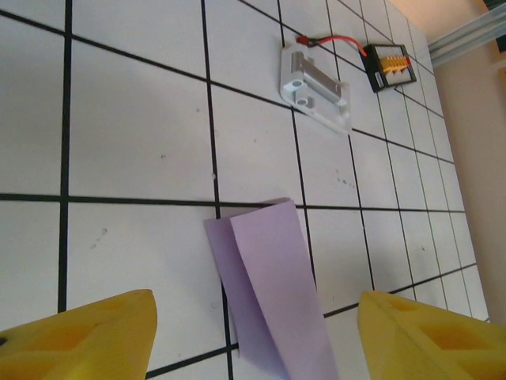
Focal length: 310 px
(1) Does the ray from the fingers go within 0.05 m of the white bracket? Answer in JSON.
Solution: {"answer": false}
(2) What left-right shift would put the TCP in line with the paper @ (257, 245), in meters? Answer in JSON. Use signs: + is left.
Solution: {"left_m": -0.002}
(3) What is the remaining forward travel for the fingers to reach the paper @ (257, 245), in meters? Answer in JSON.
Solution: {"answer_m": 0.134}
